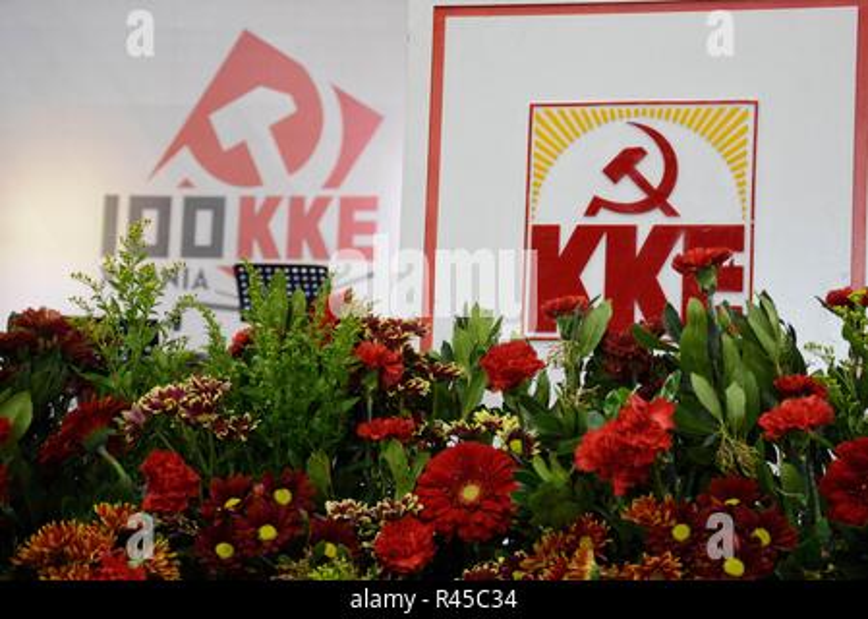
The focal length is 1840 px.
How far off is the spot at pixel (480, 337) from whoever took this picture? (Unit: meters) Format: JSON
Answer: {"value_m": 1.83}
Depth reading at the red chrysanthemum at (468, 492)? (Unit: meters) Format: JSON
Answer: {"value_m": 1.61}
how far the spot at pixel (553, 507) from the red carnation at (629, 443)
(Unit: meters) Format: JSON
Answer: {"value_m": 0.10}
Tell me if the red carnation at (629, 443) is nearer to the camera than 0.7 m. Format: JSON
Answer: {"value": false}
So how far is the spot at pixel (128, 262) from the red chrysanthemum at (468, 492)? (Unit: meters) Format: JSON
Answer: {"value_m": 0.41}
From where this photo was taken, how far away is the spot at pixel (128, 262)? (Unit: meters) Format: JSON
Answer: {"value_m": 1.76}
